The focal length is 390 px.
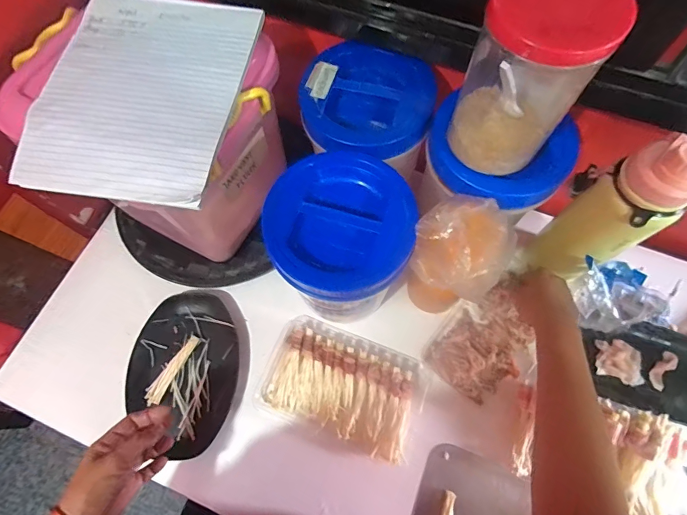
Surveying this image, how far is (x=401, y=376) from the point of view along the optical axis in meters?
0.55

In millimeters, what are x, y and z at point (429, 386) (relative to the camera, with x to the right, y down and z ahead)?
(121, 182, 555)

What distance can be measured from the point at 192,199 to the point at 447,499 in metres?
0.49

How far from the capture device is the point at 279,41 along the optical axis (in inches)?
22.26

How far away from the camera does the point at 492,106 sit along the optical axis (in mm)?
415

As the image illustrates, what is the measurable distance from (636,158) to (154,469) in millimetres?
625

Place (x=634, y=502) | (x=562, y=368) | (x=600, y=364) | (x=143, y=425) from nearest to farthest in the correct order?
(x=562, y=368) < (x=143, y=425) < (x=634, y=502) < (x=600, y=364)

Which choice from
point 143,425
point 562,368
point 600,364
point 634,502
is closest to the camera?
point 562,368

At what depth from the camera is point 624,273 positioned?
57.2cm

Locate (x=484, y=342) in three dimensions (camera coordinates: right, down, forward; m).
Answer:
(0.205, 0.123, 0.571)

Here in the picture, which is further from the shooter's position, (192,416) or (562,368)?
(192,416)

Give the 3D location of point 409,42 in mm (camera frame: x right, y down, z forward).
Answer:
(93, -304, 553)

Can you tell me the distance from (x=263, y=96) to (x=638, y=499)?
669 mm

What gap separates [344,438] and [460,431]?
0.530ft

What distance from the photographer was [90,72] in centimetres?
42.0

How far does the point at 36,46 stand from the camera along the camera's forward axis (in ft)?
1.52

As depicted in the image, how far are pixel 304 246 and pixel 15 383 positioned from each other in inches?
20.84

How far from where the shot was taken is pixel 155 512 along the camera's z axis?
1187mm

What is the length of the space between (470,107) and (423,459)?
1.470ft

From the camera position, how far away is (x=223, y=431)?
0.55 meters

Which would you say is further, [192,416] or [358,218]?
[192,416]

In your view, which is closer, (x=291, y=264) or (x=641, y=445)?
(x=291, y=264)

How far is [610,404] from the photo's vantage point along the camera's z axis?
511 millimetres
